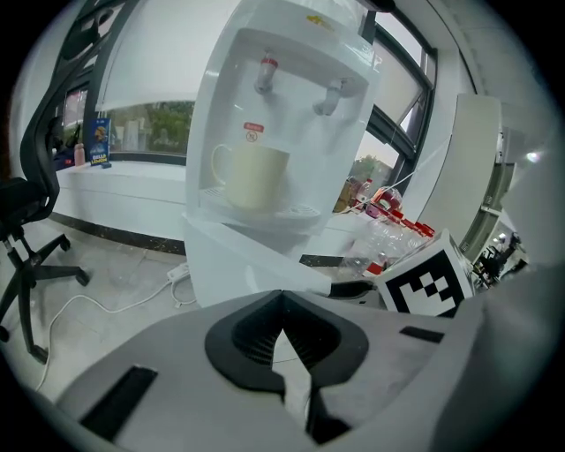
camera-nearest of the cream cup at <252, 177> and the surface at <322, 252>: The cream cup at <252, 177>
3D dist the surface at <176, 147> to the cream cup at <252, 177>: 862 millimeters
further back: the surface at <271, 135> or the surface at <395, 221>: The surface at <395, 221>
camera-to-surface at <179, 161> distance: 609 millimeters
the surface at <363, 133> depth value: 210 millimeters
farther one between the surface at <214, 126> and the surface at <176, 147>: The surface at <176, 147>
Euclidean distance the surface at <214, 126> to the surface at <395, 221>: 785 millimeters
